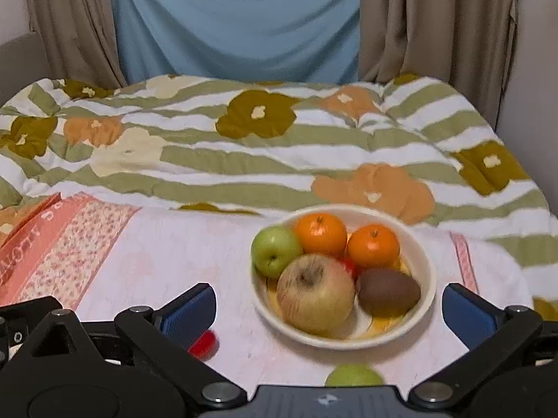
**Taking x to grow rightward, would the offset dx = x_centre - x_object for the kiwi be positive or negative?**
Negative.

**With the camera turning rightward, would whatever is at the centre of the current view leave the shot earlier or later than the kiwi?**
Earlier.

